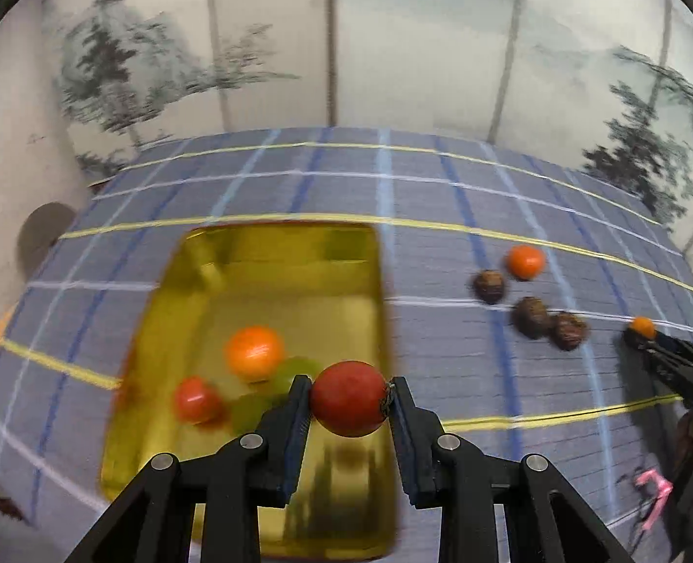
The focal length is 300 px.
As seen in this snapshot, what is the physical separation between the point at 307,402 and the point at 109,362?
23.0cm

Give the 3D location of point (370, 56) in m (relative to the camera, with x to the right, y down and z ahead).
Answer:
(0.065, -0.627, 0.657)

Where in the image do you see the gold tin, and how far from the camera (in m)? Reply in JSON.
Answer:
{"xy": [191, 279], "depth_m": 0.255}

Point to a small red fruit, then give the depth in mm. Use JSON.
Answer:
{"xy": [197, 400], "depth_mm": 167}

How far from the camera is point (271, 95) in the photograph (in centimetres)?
84.0

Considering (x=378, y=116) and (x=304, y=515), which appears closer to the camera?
(x=304, y=515)

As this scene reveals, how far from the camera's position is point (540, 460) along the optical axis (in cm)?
5.8

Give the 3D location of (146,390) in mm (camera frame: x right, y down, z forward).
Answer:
(-149, 77, 174)

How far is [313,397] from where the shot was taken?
109 mm

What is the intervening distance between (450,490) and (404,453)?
2.2 centimetres

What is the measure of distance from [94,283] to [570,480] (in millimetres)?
521

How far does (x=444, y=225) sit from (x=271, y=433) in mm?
305

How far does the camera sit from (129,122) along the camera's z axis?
37.11 inches

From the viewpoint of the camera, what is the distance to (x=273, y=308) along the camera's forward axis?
0.813ft

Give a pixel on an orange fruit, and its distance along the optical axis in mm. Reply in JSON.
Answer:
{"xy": [254, 351], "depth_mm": 187}

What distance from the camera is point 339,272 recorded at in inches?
10.85

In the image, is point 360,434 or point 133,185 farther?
point 133,185

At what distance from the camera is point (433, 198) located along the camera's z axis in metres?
0.367

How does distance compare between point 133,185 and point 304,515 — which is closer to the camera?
point 304,515

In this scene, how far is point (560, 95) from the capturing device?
584 millimetres
